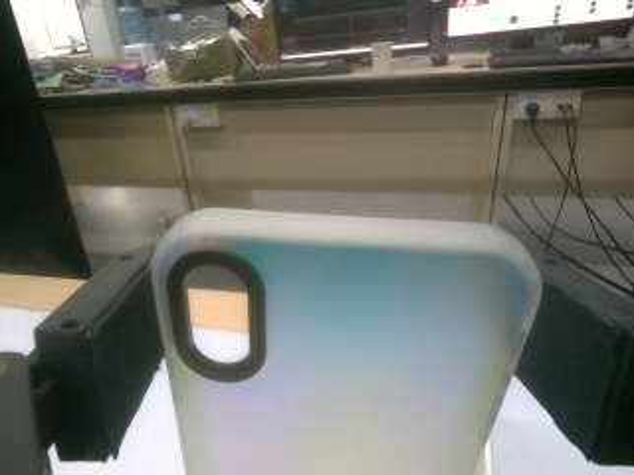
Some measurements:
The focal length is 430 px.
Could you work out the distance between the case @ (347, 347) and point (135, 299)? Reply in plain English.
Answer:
Just about 4.1 cm.
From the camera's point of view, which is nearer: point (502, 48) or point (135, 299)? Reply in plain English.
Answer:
Point (135, 299) is closer.
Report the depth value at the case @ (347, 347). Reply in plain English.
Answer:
I'd say 7.9 cm.
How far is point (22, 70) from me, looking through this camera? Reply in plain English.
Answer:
Looks like 118.2 cm.
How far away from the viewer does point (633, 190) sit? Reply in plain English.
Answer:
The camera is 142.6 cm from point (633, 190).
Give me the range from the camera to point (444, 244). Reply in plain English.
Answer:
It's roughly 7.1 cm from the lens.
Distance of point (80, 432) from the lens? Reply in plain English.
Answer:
Its depth is about 7.0 cm.
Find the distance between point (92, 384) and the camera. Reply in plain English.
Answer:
6.8 cm or so.
